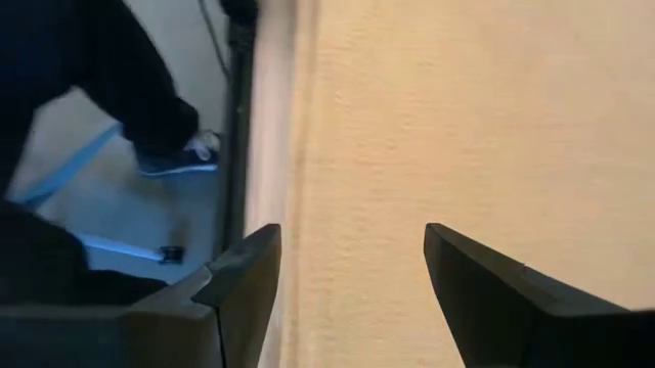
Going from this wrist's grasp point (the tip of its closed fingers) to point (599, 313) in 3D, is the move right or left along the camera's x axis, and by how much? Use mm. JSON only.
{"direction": "right", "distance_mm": 32}

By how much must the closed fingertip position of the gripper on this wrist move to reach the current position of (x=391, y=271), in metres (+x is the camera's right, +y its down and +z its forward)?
(0.030, 0.034, 0.091)

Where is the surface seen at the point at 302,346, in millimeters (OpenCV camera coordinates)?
(-12, 92, 189)

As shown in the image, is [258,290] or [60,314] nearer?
[60,314]

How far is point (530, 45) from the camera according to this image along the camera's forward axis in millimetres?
245

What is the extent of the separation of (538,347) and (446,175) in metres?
0.17

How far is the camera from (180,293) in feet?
0.20

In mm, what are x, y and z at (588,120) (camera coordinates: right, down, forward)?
(181, -44, 226)

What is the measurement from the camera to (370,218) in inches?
8.27

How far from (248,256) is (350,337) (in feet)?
0.45

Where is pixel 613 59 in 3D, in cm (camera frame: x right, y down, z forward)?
(21.0, -9.0, 23.9)

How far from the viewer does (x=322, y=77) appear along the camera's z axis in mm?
241

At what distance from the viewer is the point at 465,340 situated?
0.286 feet

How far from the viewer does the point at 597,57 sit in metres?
0.24

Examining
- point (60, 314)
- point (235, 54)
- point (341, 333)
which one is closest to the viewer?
point (60, 314)

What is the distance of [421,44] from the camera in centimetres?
24.8

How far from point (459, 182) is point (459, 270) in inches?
5.55

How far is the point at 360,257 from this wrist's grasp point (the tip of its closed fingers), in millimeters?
98

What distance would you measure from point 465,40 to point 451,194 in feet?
0.40

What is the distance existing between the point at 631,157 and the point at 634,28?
10.7cm

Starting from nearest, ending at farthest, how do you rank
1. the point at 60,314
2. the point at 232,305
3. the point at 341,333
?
the point at 60,314 → the point at 232,305 → the point at 341,333

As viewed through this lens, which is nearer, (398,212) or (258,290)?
(258,290)

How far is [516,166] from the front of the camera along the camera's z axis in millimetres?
218

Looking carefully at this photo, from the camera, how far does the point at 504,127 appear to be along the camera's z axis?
226 millimetres

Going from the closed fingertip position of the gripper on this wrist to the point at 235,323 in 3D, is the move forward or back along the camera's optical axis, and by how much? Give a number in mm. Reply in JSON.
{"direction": "back", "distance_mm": 44}

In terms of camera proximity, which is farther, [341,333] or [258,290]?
[341,333]

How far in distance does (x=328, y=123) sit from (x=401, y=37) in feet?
0.30
